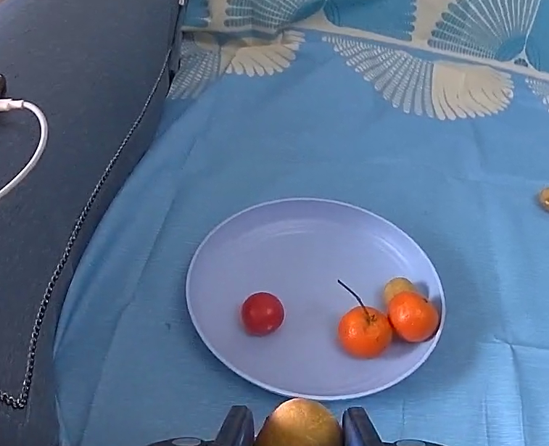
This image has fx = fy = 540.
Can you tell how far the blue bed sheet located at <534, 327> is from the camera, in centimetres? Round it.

41 centimetres from the camera.

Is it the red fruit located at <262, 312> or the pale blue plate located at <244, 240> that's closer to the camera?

The red fruit, I think.

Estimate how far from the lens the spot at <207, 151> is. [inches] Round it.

Roughly 22 inches from the viewpoint.

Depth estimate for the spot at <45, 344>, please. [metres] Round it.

Maybe 0.36 metres.

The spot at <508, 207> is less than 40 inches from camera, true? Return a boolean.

true

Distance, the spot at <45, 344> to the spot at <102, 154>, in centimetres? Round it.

Close to 19 centimetres.

